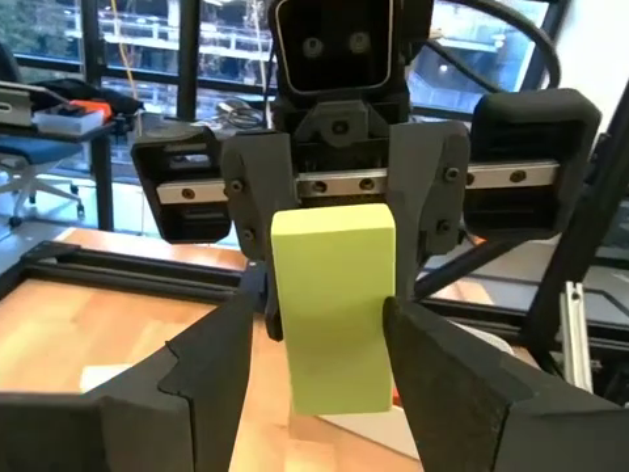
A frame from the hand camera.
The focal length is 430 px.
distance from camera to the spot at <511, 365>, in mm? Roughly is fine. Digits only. 70
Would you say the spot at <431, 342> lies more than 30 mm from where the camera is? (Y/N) Y
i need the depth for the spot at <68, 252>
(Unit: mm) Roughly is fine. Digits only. 622
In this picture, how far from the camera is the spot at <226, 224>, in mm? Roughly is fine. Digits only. 215
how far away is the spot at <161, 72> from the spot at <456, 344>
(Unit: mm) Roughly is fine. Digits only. 3493
